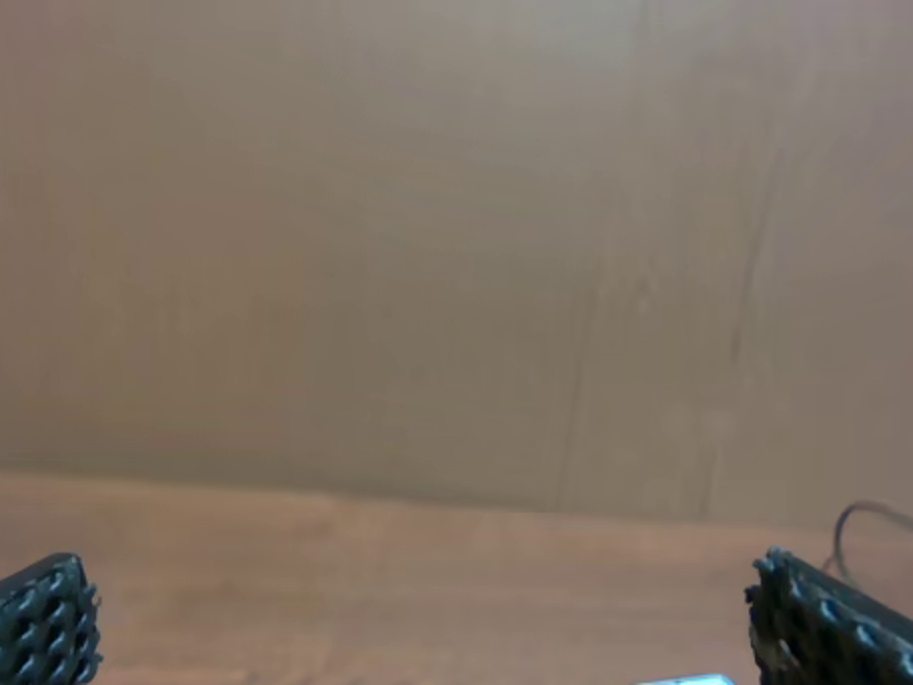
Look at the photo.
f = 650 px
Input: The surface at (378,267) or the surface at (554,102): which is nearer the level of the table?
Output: the surface at (378,267)
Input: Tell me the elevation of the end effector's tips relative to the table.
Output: 24 centimeters
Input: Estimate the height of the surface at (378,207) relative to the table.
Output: 28 centimeters
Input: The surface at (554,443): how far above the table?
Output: 7 centimeters
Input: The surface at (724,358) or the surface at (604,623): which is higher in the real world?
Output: the surface at (724,358)
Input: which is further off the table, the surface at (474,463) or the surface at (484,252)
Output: the surface at (484,252)
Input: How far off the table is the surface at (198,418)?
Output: 6 centimeters
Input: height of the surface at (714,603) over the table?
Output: 0 centimeters
